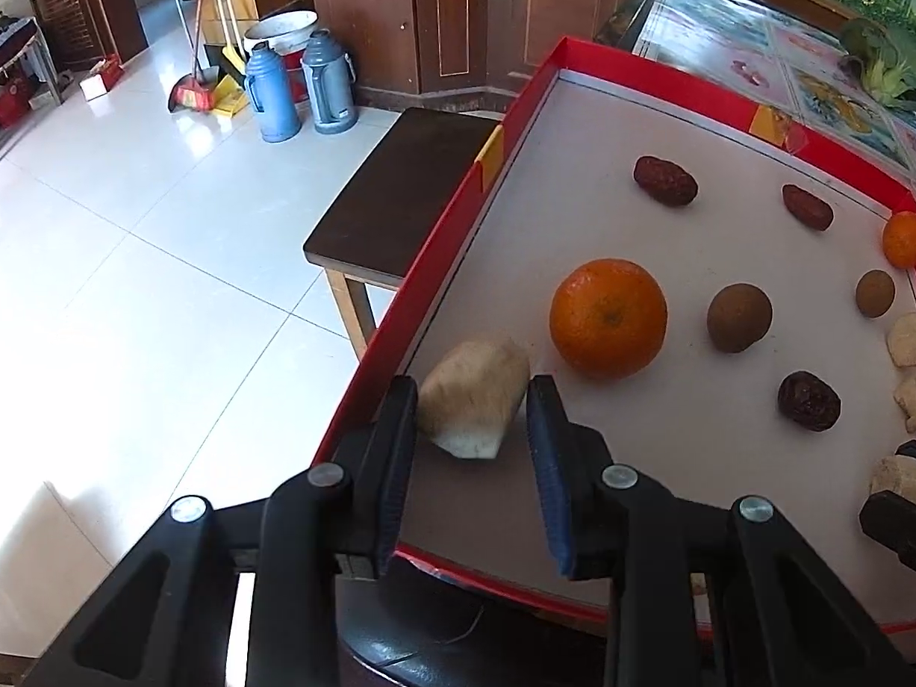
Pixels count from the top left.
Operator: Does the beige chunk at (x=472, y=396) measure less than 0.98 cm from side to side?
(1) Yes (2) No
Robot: (2) No
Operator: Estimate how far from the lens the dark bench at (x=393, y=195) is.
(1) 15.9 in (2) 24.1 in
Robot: (2) 24.1 in
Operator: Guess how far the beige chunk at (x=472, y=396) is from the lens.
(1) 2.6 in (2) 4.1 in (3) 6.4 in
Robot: (2) 4.1 in
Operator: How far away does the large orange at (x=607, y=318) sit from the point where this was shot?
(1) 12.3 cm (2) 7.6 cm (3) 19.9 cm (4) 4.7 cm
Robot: (1) 12.3 cm
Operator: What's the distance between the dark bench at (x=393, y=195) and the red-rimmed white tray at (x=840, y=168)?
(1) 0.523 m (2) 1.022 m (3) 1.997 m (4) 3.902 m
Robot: (1) 0.523 m
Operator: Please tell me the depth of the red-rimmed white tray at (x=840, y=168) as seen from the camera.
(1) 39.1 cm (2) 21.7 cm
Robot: (2) 21.7 cm
